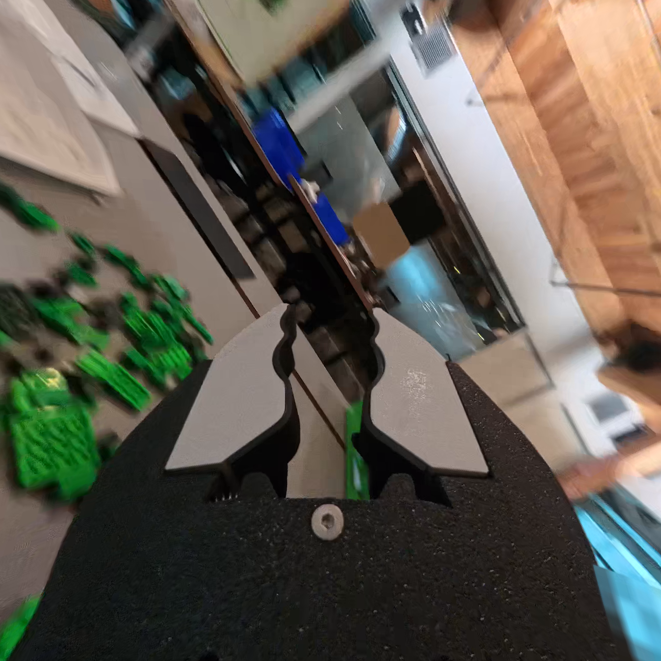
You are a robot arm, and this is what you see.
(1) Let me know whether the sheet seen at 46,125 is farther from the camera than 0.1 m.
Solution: yes
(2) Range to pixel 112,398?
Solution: 0.18 m
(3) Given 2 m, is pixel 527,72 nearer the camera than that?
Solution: no
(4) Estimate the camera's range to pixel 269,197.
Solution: 1.91 m
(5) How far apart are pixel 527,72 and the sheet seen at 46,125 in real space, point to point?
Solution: 4.43 m
